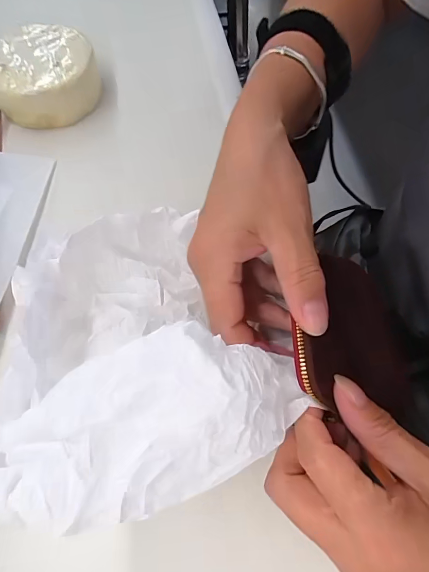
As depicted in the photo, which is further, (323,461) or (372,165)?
(372,165)

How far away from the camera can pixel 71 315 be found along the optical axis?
0.664 ft

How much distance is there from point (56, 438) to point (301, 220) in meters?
0.140

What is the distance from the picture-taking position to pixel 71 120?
32.6cm

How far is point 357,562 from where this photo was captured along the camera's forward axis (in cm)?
14.0

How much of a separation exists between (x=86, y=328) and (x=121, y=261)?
0.152 ft

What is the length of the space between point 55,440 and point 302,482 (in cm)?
11.7

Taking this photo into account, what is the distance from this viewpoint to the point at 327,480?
0.487 feet

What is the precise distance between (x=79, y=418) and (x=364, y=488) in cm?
11.8

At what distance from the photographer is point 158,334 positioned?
0.123 m

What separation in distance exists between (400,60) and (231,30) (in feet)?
5.714

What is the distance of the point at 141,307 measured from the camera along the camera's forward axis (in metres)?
0.213

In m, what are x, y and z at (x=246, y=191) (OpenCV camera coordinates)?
(0.016, -0.048, 0.182)

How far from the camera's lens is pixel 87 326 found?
0.686ft

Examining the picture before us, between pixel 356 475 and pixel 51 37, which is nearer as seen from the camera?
pixel 356 475

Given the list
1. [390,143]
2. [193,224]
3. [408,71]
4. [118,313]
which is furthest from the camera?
[390,143]

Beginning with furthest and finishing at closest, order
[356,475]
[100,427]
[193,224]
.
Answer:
[193,224] → [356,475] → [100,427]

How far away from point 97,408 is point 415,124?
494 millimetres

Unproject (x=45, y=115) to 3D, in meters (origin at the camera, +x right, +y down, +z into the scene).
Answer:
(-0.149, -0.149, 0.312)

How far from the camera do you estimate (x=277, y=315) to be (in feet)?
0.714

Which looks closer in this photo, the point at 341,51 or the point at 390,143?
the point at 341,51

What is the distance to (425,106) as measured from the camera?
0.424 metres

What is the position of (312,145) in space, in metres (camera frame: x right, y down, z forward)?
(0.076, -0.109, 0.279)
